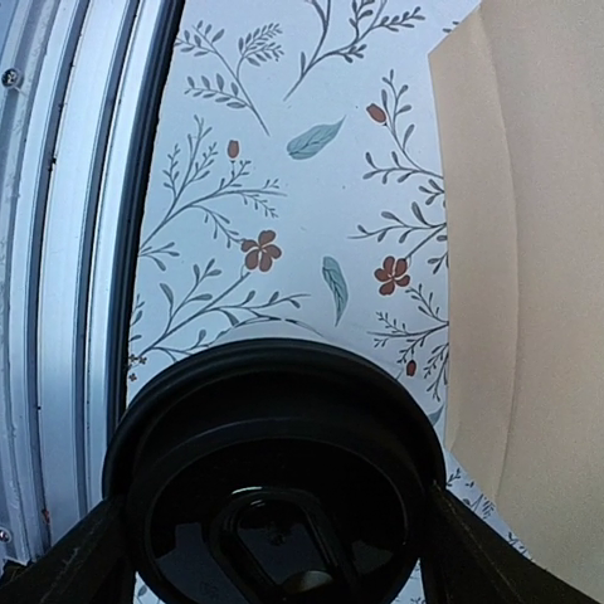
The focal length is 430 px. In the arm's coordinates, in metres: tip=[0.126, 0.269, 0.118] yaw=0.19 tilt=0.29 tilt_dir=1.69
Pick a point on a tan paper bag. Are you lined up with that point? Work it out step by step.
Tan paper bag: pixel (553, 88)
Spot straight below the gripper: (277, 518)
Gap right in the picture ≈ 0.087 m
Gap up in the picture ≈ 0.112 m
Picture right, in the arm's axes = (cos(yaw), sin(yaw)) = (cos(0.19), sin(0.19)) = (0.982, 0.189)
Picture up, in the arm's axes = (-sin(yaw), cos(yaw)) = (-0.189, 0.982)
Move = gap right × picture right + gap up × picture up = 0.087 × (0.982, 0.189) + 0.112 × (-0.189, 0.982) = (0.064, 0.126) m
Target = tip + move = (0.126, 0.269) + (0.064, 0.126) = (0.190, 0.395) m
Distance to move = √(0.064² + 0.126²) = 0.141 m
Lined up (within 0.02 m)? 0.141 ≥ 0.02, so no
